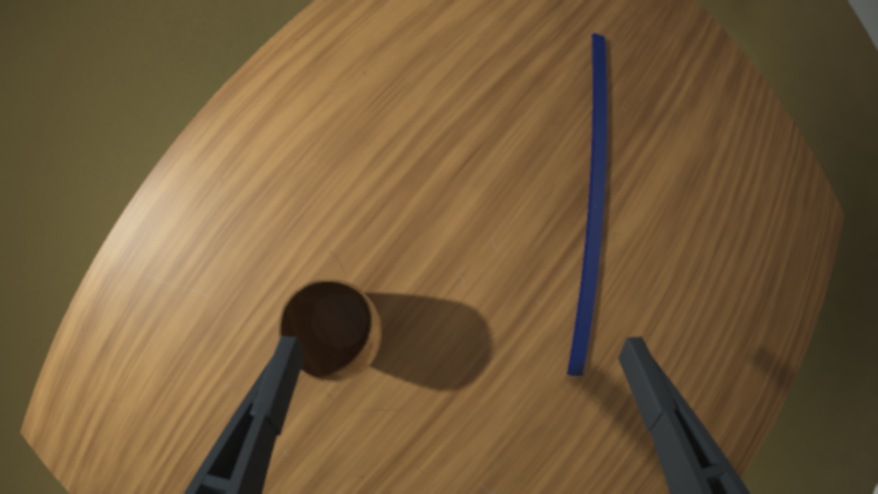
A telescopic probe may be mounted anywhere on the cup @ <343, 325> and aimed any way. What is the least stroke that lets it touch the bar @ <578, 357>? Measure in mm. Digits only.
126
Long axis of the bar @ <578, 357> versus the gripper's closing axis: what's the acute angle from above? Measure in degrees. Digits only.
82
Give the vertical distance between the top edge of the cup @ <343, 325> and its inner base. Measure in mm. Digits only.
42
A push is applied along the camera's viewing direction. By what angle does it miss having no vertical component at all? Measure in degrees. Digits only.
81
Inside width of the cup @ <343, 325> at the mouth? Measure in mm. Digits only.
47
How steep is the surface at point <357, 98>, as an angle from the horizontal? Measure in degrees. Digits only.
0
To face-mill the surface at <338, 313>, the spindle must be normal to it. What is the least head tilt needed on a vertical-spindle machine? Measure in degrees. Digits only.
0
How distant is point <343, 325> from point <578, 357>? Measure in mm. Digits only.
148
